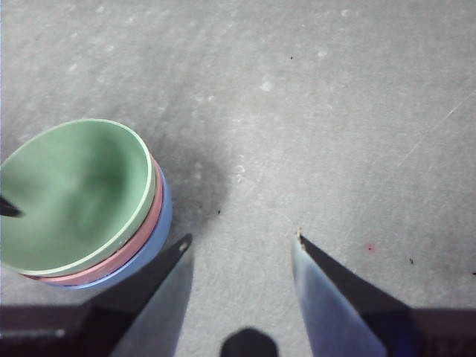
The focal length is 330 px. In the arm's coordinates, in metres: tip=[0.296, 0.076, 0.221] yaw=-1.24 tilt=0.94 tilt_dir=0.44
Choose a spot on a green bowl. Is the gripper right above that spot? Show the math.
Green bowl: pixel (71, 193)
Where the gripper would land: (275, 326)
Error right in the picture ≈ -0.214 m
Error up in the picture ≈ 0.131 m
Picture right, in the arm's axes = (cos(yaw), sin(yaw)) = (cos(-1.24), sin(-1.24)) = (0.325, -0.946)
Picture up, in the arm's axes = (-sin(yaw), cos(yaw)) = (0.946, 0.325)
Move = error right * picture right + error up * picture up = -0.214 * (0.325, -0.946) + 0.131 * (0.946, 0.325) = (0.054, 0.245) m
Goal = tip + move = (0.296, 0.076) + (0.054, 0.245) = (0.350, 0.321) m
Distance to move = sqrt(0.054^2 + 0.245^2) = 0.251 m
Lined up (within 0.02 m)? 0.251 >= 0.02, so no
